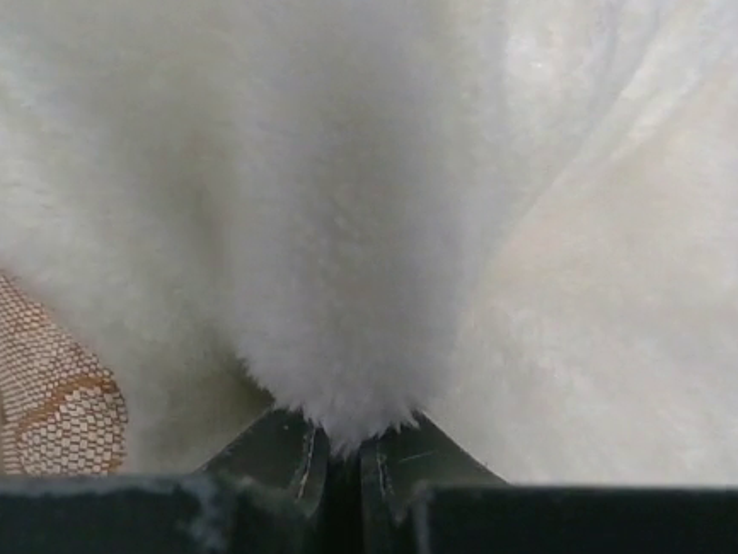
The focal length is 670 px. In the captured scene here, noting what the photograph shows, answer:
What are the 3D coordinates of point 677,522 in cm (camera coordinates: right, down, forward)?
(1.5, 1.2, 3.2)

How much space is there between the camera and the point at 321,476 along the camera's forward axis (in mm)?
79

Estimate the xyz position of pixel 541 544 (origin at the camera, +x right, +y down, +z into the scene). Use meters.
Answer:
(0.008, 0.012, 0.031)

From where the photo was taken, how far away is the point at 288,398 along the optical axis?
0.105m

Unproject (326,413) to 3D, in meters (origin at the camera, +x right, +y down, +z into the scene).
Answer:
(-0.007, 0.020, 0.100)

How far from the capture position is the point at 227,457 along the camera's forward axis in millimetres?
84

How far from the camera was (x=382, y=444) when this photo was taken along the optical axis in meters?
0.089

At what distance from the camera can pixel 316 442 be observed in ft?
0.296

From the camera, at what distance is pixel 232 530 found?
3.5 centimetres

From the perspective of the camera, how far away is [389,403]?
103mm

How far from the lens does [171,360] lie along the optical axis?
12.3 cm

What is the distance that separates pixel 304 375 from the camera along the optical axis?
0.114m
